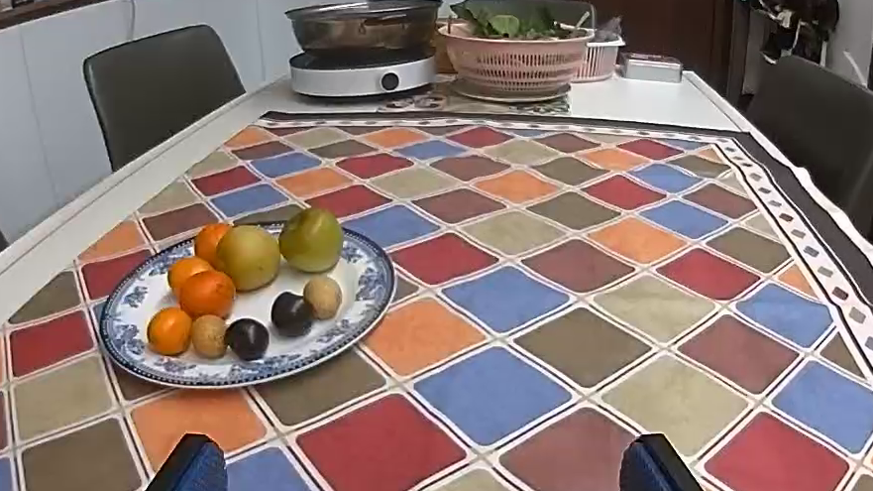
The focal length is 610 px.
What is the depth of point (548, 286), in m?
0.442
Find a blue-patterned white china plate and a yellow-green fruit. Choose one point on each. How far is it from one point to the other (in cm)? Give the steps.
Blue-patterned white china plate: pixel (362, 272), depth ≈ 45.1 cm
Yellow-green fruit: pixel (312, 240), depth ≈ 44.1 cm
Offset across the image ≈ 4.2 cm
Depth offset = 45.1 - 44.1 = 1.0 cm
Straight-line distance = √(offset across the image² + depth offset²) = √(4.2² + 1.0²) = 4.3 cm
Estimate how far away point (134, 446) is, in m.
0.308
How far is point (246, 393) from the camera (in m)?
0.348
